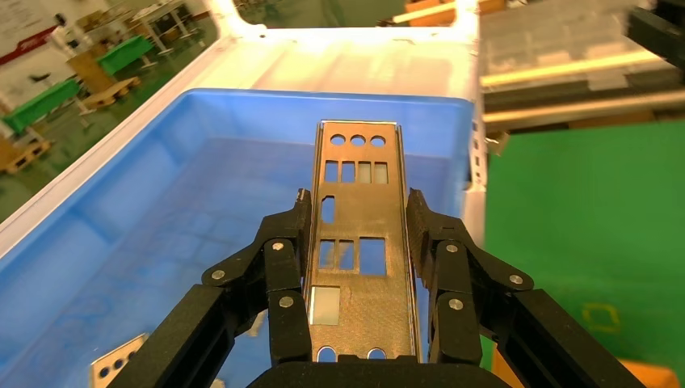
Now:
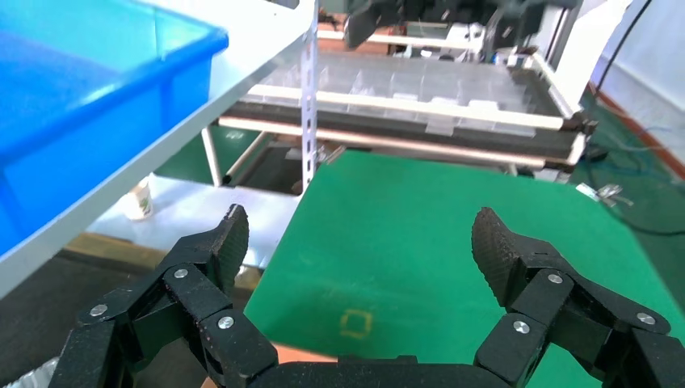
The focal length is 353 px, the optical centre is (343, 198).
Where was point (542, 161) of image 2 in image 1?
out of view
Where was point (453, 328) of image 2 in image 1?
out of view
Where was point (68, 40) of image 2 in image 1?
hidden
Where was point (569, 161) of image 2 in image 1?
out of view
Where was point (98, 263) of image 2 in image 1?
hidden
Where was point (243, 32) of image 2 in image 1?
[427, 67]
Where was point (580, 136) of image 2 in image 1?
out of view
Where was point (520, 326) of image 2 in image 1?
on the gripper
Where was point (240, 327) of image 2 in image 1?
on the gripper
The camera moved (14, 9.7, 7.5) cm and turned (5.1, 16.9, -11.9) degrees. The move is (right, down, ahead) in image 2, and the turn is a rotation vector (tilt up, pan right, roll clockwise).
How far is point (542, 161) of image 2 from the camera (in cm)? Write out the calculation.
Match in image 1: out of view, so can't triangulate
Estimated depth ≈ 90.9 cm
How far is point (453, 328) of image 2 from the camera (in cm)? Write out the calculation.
Match in image 1: out of view, so can't triangulate
Estimated depth ≈ 45.7 cm
